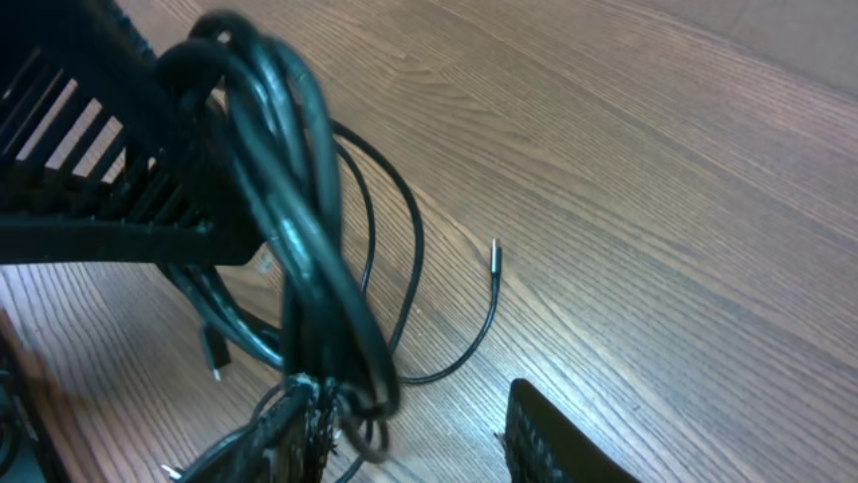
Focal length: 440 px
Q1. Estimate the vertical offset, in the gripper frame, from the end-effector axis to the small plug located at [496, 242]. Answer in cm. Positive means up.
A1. -9.4

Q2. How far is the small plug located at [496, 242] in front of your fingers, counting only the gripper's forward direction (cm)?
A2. 28.3

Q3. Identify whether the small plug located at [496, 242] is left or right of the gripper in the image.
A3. right

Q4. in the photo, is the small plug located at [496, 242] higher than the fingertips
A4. yes

